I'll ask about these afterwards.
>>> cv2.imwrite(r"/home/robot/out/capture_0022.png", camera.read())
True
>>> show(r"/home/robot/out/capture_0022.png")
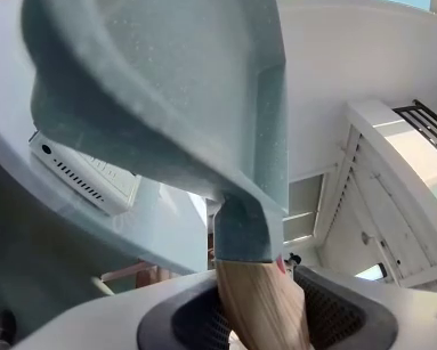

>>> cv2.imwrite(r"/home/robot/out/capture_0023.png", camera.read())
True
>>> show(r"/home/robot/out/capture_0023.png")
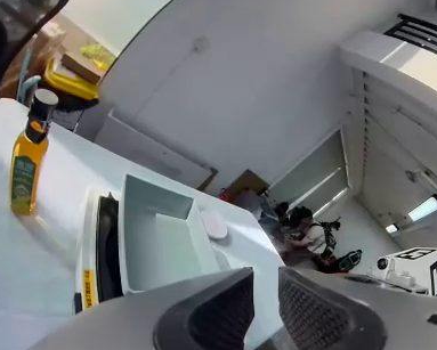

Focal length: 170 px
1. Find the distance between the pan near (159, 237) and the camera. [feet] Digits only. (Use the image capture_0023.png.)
0.9
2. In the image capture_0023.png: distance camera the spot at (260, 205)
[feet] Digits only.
6.6
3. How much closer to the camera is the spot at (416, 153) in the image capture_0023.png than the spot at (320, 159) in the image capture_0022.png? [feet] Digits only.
3.4
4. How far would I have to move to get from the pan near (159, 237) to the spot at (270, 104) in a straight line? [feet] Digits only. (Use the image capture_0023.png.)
5.5
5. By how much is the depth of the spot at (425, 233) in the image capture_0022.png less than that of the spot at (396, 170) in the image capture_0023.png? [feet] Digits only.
3.4
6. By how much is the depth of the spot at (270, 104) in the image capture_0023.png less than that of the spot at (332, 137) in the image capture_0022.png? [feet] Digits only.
1.5
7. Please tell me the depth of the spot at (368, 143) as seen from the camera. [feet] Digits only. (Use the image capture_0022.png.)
5.4
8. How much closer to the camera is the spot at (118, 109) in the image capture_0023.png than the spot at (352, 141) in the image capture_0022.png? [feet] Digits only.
2.5
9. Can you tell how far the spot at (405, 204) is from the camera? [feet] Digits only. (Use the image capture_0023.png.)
6.8
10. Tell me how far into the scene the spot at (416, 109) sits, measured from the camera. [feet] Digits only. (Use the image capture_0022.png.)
3.9
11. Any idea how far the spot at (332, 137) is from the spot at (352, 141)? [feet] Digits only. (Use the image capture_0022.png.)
1.2
